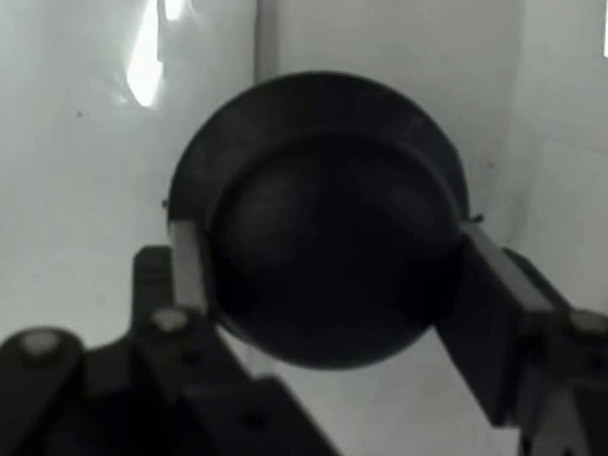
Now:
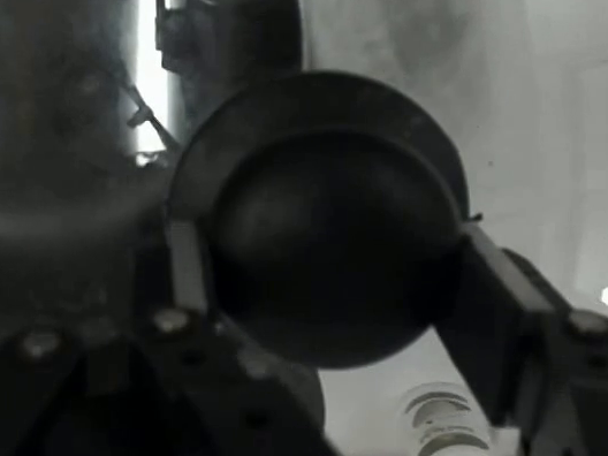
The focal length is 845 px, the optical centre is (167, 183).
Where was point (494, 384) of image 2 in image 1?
on the gripper
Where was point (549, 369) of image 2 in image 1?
on the gripper
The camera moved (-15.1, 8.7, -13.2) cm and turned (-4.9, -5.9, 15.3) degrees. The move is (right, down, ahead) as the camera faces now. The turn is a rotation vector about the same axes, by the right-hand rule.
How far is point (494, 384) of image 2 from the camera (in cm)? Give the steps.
Same point in image 1: it moves with the camera, so can't triangulate
Estimated depth ≈ 14.2 cm
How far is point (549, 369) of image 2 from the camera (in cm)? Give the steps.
Same point in image 1: it moves with the camera, so can't triangulate
Estimated depth ≈ 12.0 cm
